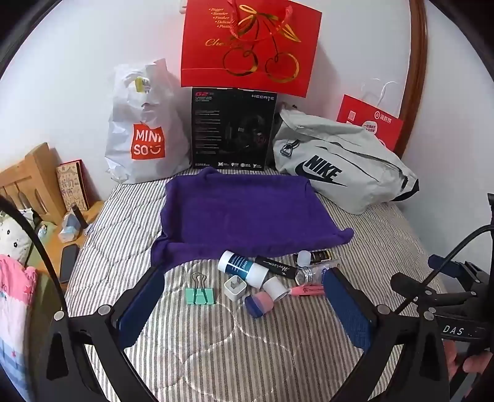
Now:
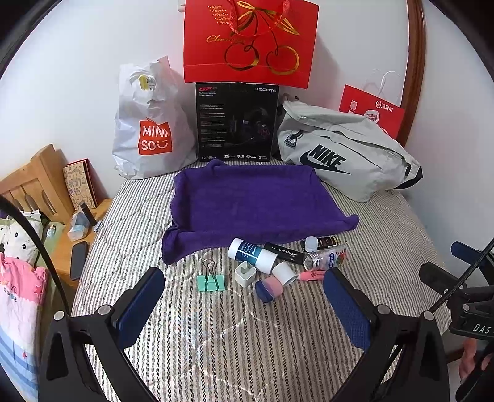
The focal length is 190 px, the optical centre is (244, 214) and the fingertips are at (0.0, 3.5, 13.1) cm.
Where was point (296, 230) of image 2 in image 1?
[289, 244]
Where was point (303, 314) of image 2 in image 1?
[294, 331]
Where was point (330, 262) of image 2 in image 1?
[322, 277]
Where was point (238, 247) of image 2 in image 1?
[228, 260]
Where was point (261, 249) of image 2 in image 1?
[252, 263]
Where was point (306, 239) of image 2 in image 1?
[298, 253]
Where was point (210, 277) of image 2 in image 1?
[198, 290]
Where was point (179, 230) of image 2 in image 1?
[168, 240]
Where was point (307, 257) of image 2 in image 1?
[299, 272]
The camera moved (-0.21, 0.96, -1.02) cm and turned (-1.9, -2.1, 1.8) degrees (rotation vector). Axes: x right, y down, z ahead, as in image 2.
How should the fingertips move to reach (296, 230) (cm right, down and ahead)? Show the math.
Same point in image 1: (289, 244)
Lens distortion: small
With the camera's turn undone = (289, 244) rotated by (1.9, 2.1, -1.8) degrees = (297, 236)
Disparity in y = 236 - 230 = 6 px, too small to triangulate
Estimated depth ~ 32.6 cm
Right of the camera ~ 9.2 cm
Down from the camera ~ 2.9 cm
From the fingertips = (right, down, depth) - fingertips = (9.2, 2.9, 32.6) - (0.0, 3.5, 13.1) = (9.2, -0.6, 19.5) cm
Would the fingertips close on that exact spot? no
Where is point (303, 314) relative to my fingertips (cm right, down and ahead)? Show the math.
Same point in image 1: (294, 331)
Lens distortion: too large to triangulate
Estimated depth ~ 24.8 cm
Right of the camera ~ 8.9 cm
Down from the camera ~ 15.1 cm
From the fingertips = (right, down, depth) - fingertips = (8.9, 15.1, 24.8) - (0.0, 3.5, 13.1) = (8.9, 11.6, 11.7) cm
Would the fingertips close on that exact spot? no
